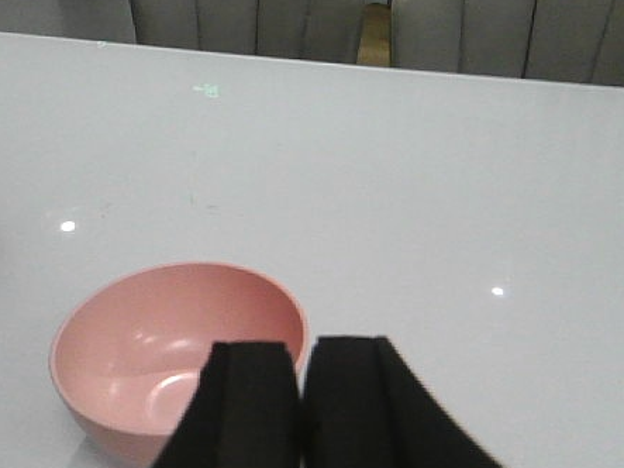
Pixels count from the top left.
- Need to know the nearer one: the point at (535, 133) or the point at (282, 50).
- The point at (535, 133).
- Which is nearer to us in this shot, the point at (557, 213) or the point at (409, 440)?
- The point at (409, 440).
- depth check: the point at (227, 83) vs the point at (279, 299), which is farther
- The point at (227, 83).
